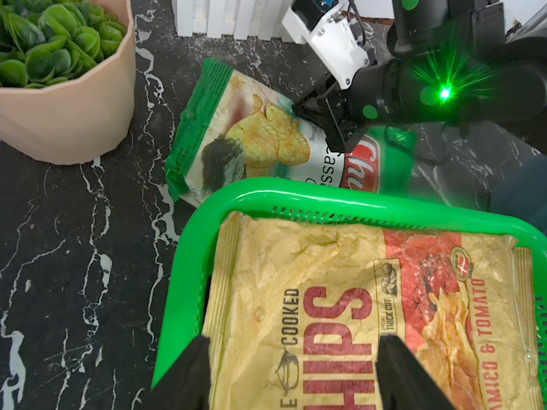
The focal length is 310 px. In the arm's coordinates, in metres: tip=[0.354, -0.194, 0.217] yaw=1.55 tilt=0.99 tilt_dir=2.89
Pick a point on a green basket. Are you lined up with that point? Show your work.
Green basket: at (344, 198)
Where the gripper would land if it went straight down: (232, 351)
Gap right in the image ≈ 0.077 m
Gap up in the image ≈ 0.106 m
Image right, in the arm's axes = (cos(yaw), sin(yaw)) = (cos(1.55), sin(1.55)) = (0.021, 1.000)
Image up, in the arm's axes = (-sin(yaw), cos(yaw)) = (-1.000, 0.021)
Move = gap right × image right + gap up × image up = 0.077 × (0.021, 1.000) + 0.106 × (-1.000, 0.021) = (-0.104, 0.079) m
Target = tip + move = (0.354, -0.194) + (-0.104, 0.079) = (0.250, -0.115) m
Distance to move = √((-0.104)² + 0.079²) = 0.131 m
Lined up (within 0.02 m)? 0.131 ≥ 0.02, so no
